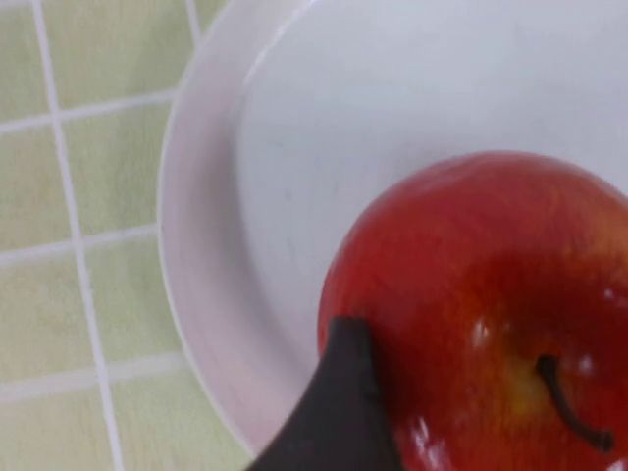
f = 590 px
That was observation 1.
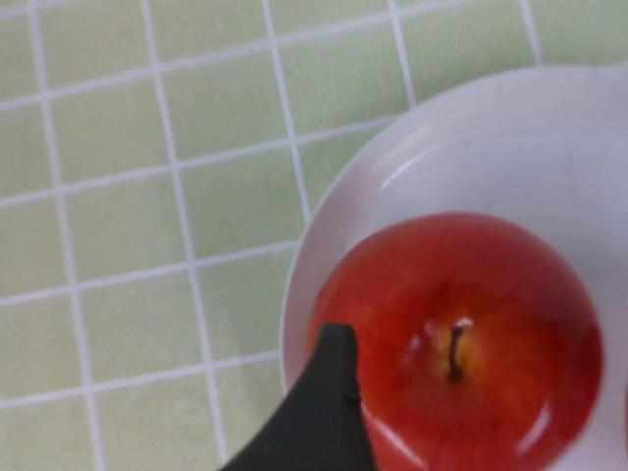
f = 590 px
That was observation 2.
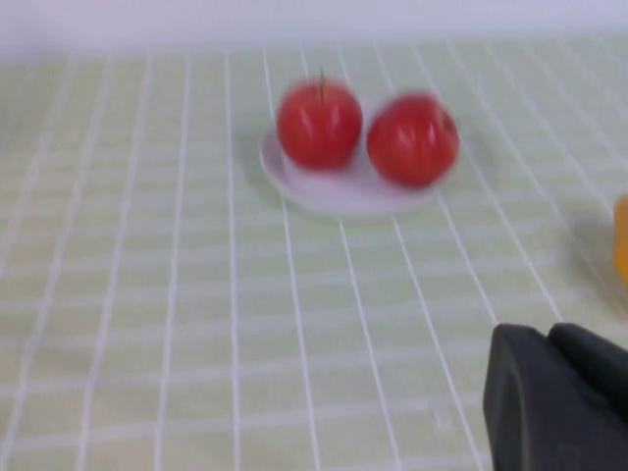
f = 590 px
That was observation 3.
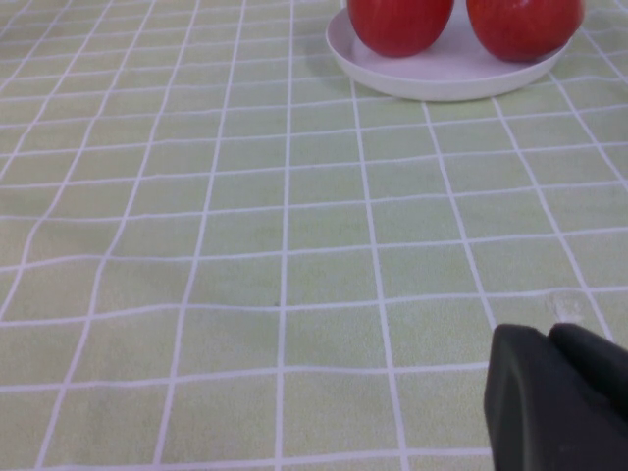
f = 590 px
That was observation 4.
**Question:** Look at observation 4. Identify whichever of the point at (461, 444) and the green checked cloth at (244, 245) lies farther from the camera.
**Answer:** I think the green checked cloth at (244, 245).

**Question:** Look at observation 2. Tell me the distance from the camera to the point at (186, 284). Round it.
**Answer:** It's 11in away.

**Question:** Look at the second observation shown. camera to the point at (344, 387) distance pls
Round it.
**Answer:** I'd say 3in.

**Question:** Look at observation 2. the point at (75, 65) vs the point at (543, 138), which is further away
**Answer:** The point at (75, 65).

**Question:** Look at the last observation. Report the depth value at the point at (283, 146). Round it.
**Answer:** 17in.

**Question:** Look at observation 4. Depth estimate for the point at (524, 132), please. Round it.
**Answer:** Approximately 16in.

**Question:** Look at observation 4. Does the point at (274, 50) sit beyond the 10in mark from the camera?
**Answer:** Yep.

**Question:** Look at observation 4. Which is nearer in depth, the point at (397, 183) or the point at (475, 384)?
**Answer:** The point at (475, 384) is closer.

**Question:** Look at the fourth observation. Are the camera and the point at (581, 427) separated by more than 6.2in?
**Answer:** Nope.

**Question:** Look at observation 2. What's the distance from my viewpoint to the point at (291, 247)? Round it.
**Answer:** Roughly 11in from the viewpoint.

